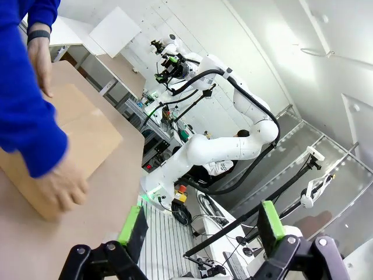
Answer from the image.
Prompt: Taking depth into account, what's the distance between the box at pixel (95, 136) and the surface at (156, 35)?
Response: 265.4 centimetres

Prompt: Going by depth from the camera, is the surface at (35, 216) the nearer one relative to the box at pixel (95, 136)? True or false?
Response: true

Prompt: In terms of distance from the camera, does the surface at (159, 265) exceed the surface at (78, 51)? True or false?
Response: false

